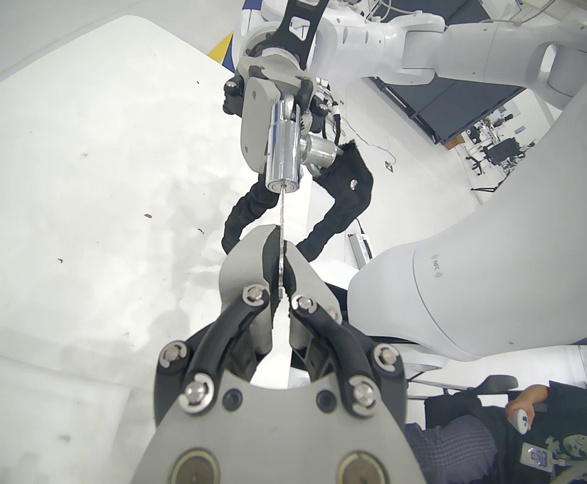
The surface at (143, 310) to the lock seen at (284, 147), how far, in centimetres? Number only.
28
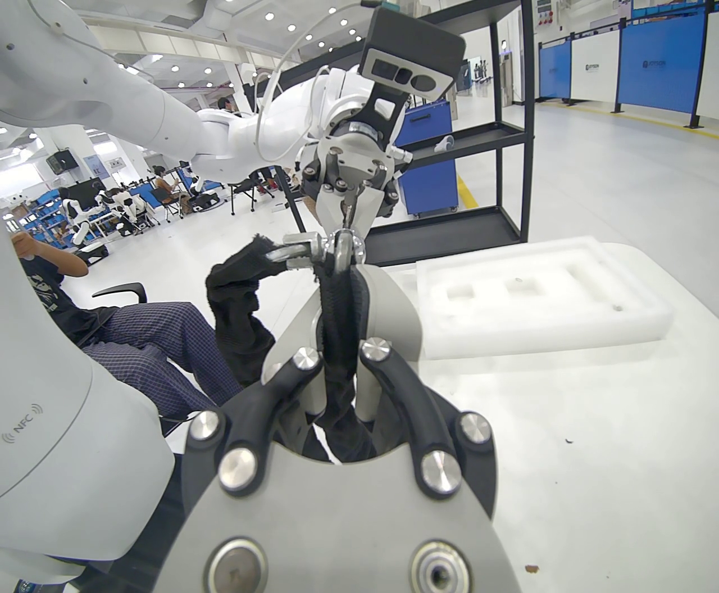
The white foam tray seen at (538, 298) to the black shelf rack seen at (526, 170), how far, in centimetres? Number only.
52
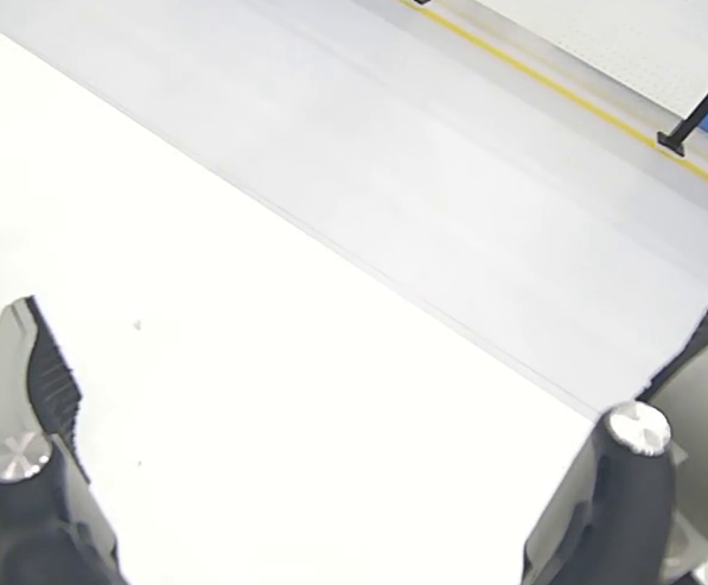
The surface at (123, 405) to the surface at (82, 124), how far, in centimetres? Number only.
30
